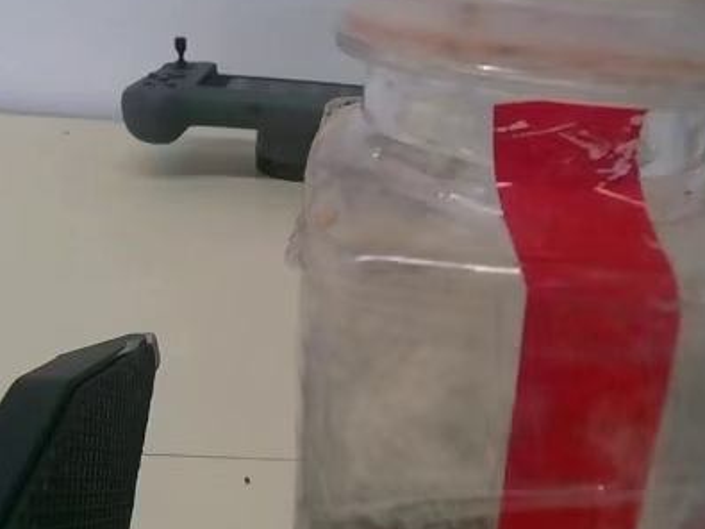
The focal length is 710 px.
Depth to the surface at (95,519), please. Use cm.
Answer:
7.5 cm
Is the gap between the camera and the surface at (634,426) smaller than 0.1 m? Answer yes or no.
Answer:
yes
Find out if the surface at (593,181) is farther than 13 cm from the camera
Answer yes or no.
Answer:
no
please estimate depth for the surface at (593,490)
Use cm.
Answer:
6.8 cm
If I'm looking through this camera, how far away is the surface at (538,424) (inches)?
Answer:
2.6 in
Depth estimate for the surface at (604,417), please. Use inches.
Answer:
2.6 in
